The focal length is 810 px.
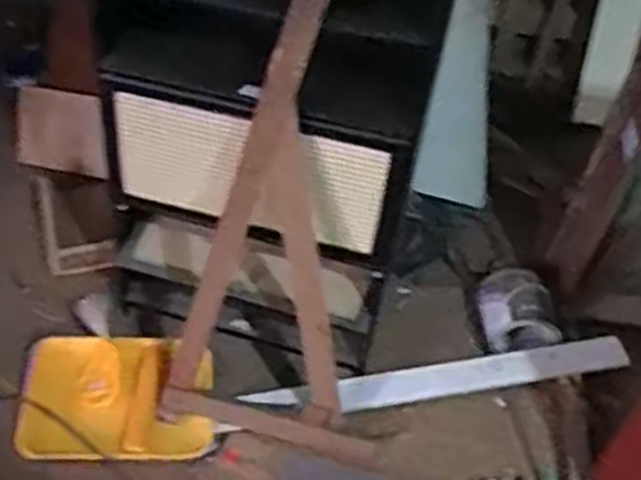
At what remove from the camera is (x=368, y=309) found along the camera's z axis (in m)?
1.73

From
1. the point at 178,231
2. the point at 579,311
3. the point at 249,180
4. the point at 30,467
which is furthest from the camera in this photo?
the point at 579,311

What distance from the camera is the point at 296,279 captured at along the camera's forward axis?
1.62 meters

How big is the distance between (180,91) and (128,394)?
676mm

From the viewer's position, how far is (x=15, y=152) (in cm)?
224.1

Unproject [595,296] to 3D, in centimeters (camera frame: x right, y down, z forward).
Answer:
(65.4, 13.4, 204.8)

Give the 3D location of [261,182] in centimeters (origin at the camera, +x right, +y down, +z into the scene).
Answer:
(-10.9, -10.6, 148.5)

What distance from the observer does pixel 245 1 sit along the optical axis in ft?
4.80

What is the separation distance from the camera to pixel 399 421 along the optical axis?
181.8cm

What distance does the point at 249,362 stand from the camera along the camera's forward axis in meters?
2.06

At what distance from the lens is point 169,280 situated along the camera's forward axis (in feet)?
6.21

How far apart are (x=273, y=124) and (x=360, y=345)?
595mm

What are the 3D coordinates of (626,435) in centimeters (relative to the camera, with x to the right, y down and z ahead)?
(59.9, 38.5, 170.4)

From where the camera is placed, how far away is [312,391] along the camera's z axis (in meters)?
1.77

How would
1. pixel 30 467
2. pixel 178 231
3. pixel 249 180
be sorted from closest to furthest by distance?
pixel 249 180 → pixel 30 467 → pixel 178 231

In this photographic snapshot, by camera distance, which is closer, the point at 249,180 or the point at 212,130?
the point at 249,180

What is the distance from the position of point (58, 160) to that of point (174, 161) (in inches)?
26.38

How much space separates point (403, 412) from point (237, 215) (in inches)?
24.25

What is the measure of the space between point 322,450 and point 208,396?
270mm

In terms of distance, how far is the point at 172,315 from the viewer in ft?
6.41

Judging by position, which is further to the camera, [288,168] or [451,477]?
[451,477]

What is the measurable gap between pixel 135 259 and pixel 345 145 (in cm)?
66.4

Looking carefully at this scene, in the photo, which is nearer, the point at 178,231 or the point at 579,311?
the point at 178,231
